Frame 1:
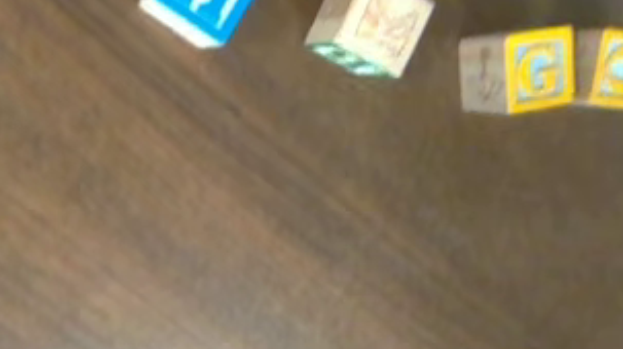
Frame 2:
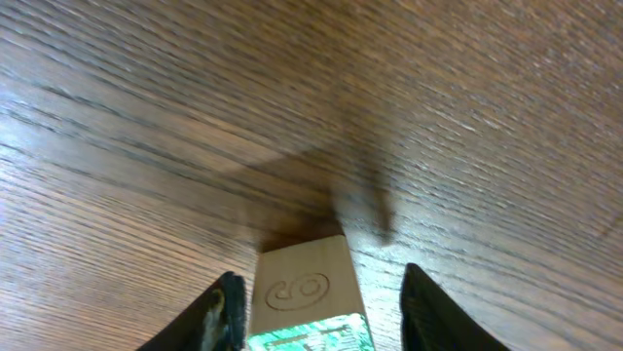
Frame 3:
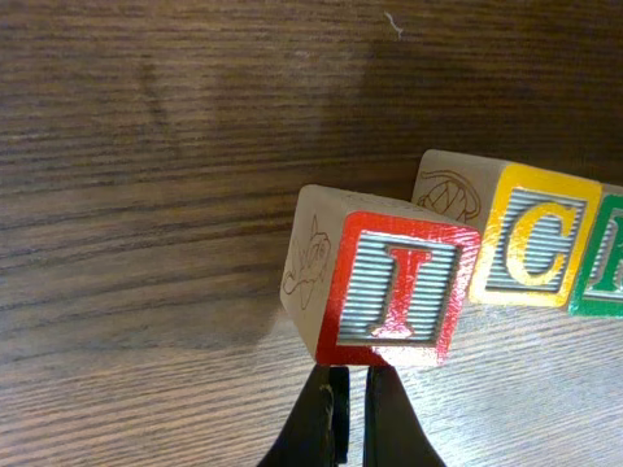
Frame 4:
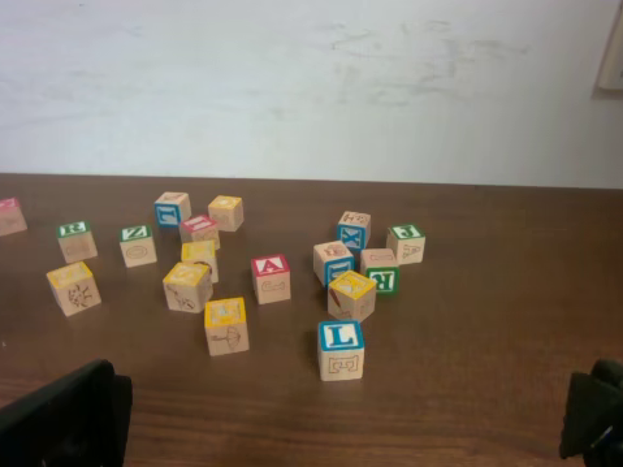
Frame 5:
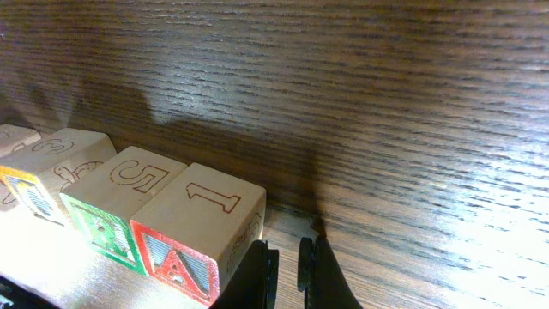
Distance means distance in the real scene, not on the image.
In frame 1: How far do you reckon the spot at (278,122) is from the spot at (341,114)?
~2.8 centimetres
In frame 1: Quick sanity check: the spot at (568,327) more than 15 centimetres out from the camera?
yes
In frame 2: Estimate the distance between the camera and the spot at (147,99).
~7.9 centimetres
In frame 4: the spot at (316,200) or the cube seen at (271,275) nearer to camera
the cube seen at (271,275)
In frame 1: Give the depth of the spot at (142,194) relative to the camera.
~25.4 centimetres
